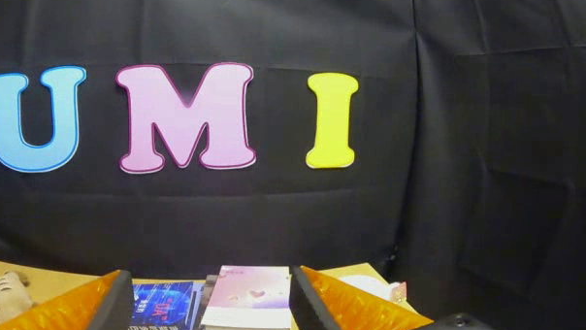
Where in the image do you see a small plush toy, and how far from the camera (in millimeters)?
(6,294), 435 millimeters

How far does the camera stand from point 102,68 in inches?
26.75

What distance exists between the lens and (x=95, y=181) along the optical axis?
0.723 metres

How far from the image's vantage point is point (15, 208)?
659 millimetres

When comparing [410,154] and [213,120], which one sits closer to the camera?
[213,120]

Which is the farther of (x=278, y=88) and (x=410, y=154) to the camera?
(x=410, y=154)

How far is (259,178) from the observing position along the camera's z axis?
861 millimetres

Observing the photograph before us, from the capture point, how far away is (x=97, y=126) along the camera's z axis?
702 mm

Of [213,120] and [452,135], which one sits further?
[452,135]

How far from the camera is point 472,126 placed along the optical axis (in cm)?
89.0

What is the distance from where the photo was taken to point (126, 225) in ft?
2.512

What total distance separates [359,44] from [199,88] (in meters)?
0.521

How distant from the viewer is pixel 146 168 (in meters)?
0.759

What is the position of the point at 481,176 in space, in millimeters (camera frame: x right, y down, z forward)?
(600, 49, 871)

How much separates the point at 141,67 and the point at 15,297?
73.9cm

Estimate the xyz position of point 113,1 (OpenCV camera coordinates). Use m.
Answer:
(-0.460, -0.513, 0.651)

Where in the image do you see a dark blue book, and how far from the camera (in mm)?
[162, 305], 545 mm

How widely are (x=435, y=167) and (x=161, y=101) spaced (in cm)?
88.9

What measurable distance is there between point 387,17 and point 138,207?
103.6cm
